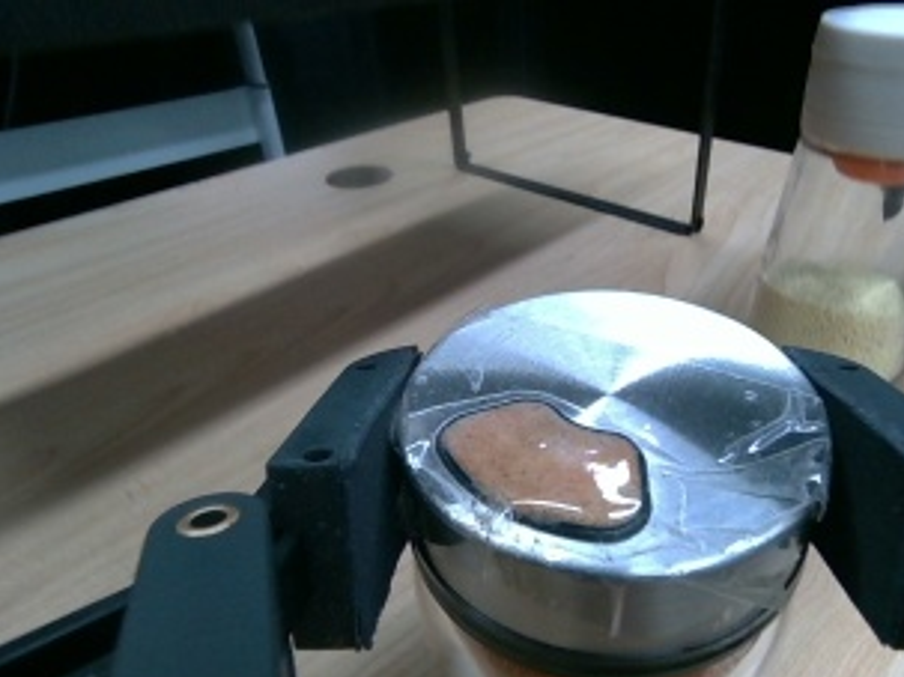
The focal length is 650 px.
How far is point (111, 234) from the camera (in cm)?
36.4
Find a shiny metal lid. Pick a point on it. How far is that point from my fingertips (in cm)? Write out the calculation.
Where the fingertips would meet: at (592, 396), depth ~ 11.2 cm
Shiny metal lid: at (616, 448), depth ~ 7.9 cm
Forward = object depth - fingertip depth = 7.9 - 11.2 = -3.3 cm
Right of the fingertips ~ 0.0 cm
Down from the fingertips ~ 0.4 cm
Total distance = sqrt(forward**2 + right**2 + down**2) = sqrt((-3.3)**2 + 0.0**2 + 0.4**2) = 3.3 cm
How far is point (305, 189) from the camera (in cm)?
43.4
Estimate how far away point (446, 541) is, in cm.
7.3
